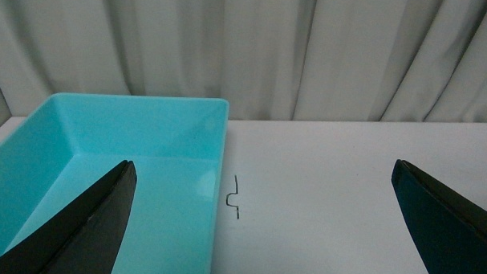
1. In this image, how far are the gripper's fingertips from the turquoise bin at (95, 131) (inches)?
16.1 in
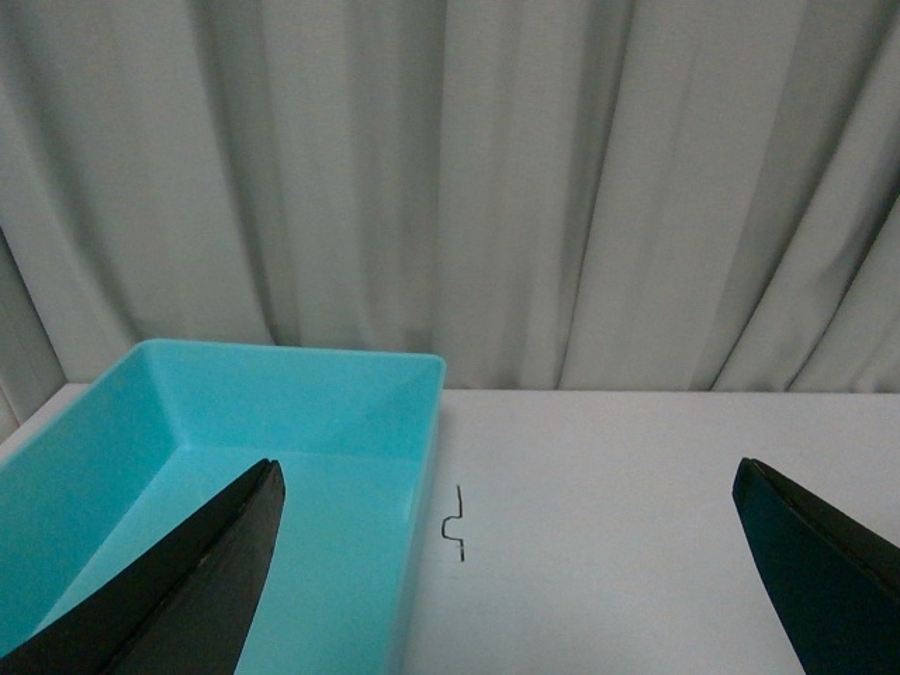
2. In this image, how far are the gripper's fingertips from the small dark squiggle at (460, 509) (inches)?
13.4 in
